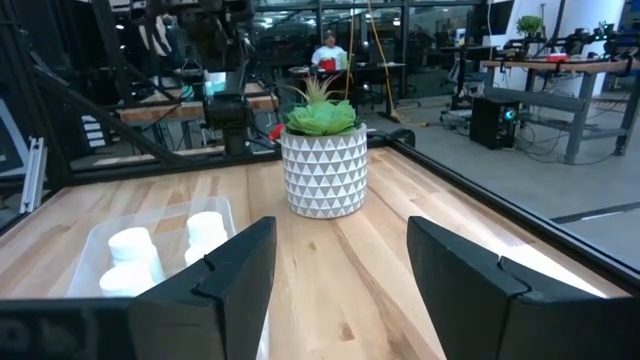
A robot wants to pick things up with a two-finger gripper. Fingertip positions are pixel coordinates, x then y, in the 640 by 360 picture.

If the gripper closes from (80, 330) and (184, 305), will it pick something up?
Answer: Yes

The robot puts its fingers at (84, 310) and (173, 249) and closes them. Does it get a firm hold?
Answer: Yes

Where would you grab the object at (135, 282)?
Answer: [[97, 282], [168, 266]]

